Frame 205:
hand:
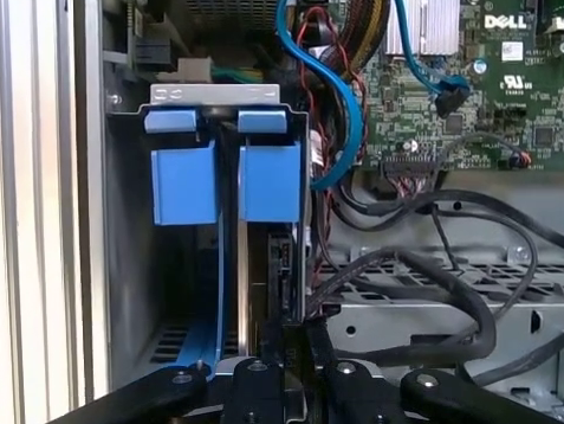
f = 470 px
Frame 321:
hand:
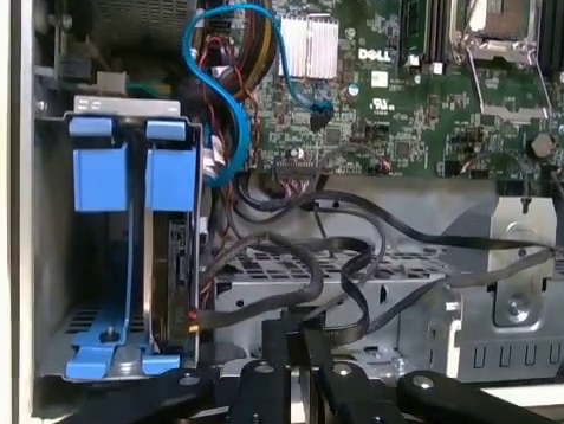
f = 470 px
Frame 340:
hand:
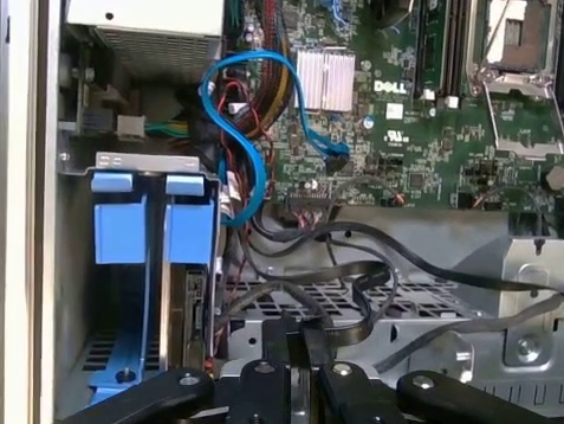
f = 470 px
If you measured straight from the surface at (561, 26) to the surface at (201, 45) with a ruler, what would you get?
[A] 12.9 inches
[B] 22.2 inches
[A]
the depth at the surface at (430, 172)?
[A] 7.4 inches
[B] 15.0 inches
[B]
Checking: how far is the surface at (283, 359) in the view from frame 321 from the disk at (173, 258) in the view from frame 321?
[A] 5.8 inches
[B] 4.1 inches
[B]
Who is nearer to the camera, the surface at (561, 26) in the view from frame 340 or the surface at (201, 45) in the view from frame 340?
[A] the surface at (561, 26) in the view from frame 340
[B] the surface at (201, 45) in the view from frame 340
[B]
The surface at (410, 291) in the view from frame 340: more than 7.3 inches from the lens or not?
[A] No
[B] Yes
[B]
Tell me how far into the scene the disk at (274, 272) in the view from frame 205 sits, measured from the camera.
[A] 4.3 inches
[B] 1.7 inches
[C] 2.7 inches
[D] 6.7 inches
[D]
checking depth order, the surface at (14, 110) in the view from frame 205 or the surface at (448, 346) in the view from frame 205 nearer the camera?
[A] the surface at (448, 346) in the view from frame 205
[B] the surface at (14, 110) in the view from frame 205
[A]
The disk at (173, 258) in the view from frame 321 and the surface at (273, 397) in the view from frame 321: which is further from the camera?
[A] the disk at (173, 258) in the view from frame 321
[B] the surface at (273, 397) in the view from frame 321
[A]
